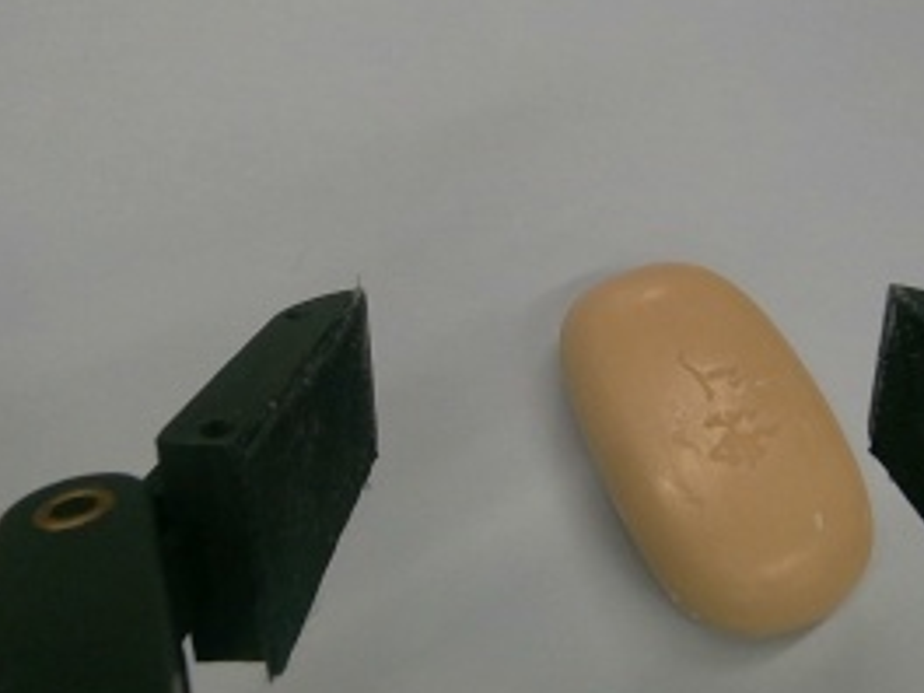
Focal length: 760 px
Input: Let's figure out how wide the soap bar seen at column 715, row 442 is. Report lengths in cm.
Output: 5.7 cm.
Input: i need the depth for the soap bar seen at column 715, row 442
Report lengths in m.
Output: 0.167 m.
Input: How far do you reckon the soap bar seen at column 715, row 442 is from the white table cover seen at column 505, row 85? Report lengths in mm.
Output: 143 mm.
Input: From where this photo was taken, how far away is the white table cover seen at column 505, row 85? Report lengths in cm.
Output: 25.3 cm.
